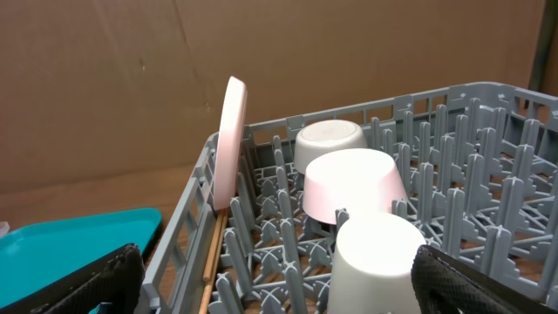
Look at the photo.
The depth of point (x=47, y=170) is 26.6 inches.
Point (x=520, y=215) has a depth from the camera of 12.3 inches.
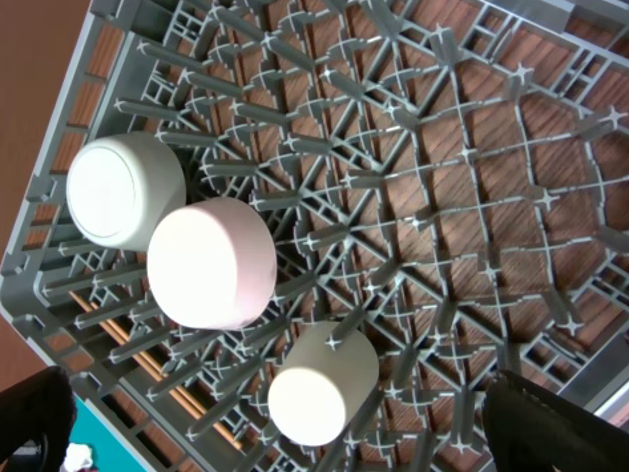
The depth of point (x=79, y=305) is 19.7 inches.
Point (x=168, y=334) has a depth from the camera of 18.0 inches.
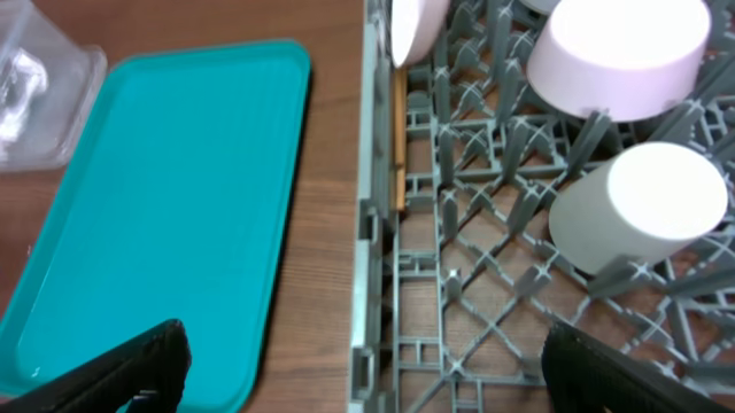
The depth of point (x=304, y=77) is 16.6 inches.
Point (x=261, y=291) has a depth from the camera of 13.8 inches.
